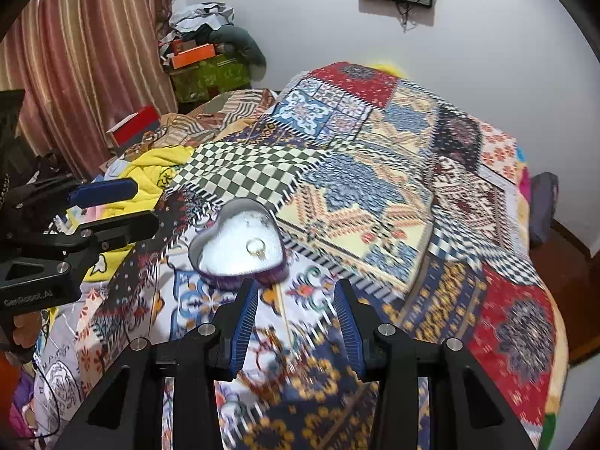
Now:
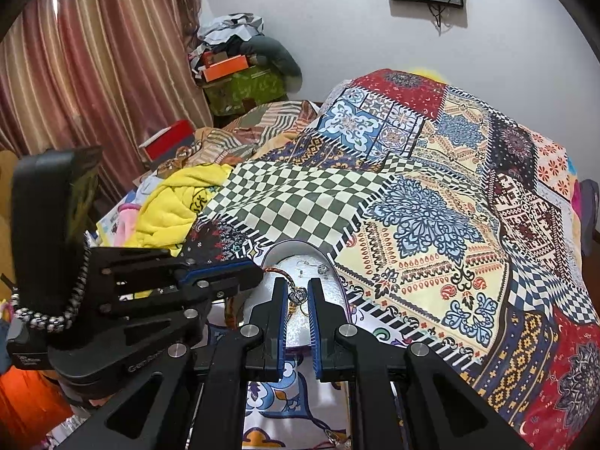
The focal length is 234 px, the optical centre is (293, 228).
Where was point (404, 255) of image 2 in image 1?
[331, 209]
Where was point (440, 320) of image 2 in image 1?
[360, 258]
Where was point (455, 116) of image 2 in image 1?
[403, 106]
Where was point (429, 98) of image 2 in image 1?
[379, 89]
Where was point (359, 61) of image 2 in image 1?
[323, 53]
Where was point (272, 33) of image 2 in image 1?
[243, 23]
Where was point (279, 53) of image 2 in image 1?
[246, 42]
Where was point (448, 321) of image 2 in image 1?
[367, 259]
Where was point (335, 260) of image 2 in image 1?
[276, 215]
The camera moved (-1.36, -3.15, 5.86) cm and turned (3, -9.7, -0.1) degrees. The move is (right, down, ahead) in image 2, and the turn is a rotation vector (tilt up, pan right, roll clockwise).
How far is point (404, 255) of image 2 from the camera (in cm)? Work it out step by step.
In image 1: (331, 209)
Lens distortion: too large to triangulate
Depth ≈ 19.3 cm
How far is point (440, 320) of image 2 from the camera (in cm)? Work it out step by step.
In image 1: (360, 258)
Lens distortion: too large to triangulate
Depth ≈ 14.6 cm
